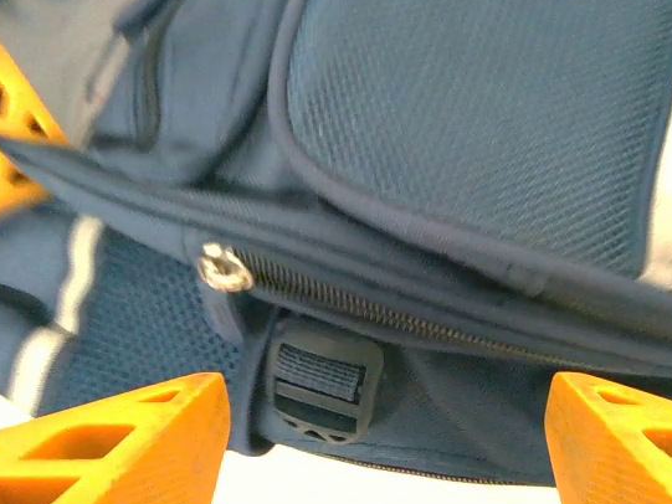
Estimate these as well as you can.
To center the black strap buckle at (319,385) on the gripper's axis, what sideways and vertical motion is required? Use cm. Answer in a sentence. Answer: Move 2.0 centimetres to the left and 3.2 centimetres down.
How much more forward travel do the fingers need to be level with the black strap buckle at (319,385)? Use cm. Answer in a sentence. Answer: It's 3.4 centimetres.
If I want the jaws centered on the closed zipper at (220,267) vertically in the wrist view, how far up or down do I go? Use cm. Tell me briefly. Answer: Target offset 0.8 centimetres up.
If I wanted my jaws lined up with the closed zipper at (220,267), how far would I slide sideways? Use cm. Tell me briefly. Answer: Around 4.2 centimetres to the left.
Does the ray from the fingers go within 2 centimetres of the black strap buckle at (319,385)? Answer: No
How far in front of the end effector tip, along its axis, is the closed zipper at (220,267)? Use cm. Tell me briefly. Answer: About 3.4 centimetres.
